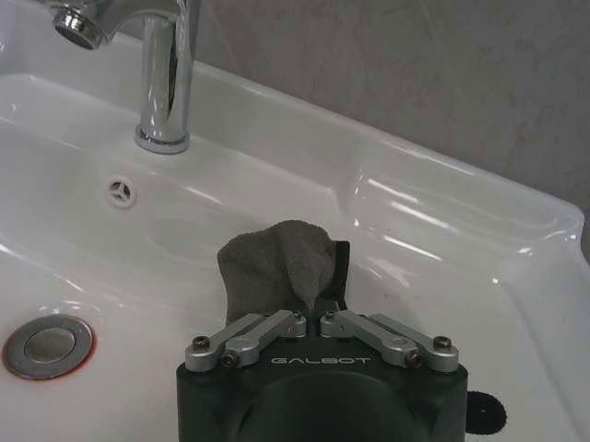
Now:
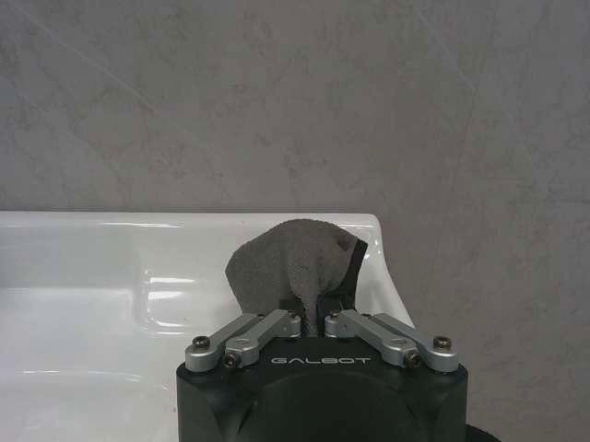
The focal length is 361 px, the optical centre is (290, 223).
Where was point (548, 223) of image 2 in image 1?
out of view
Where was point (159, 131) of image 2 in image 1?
[424, 53]
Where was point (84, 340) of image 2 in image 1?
[297, 208]
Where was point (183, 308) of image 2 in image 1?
[383, 215]
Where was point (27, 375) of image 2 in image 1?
[258, 215]
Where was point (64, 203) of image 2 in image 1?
[304, 88]
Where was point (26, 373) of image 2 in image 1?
[257, 214]
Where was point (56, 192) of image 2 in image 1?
[303, 76]
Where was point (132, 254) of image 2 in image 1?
[348, 154]
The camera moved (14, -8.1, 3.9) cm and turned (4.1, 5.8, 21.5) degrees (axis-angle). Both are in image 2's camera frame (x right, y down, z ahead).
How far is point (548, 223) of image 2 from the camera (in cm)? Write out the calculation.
Same point in image 1: out of view, so can't triangulate
Estimated depth ≈ 38.2 cm
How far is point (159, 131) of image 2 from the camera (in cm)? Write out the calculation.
Same point in image 1: (424, 53)
Lens distortion: small
Without the rotation = (424, 53) rotated by (-4.1, -5.8, -21.5) degrees = (319, 58)
Shift in x = 319 - 159 = 160 px
Pixels from centre = 319 - 290 = 29 px
Depth = (focal length · move right - pixels from centre · move ahead) / shift = (361 · 14 - 29 · 3.9) / 160 = (5054 - 113.1) / 160 = 4940.9 / 160 = 30.9 cm
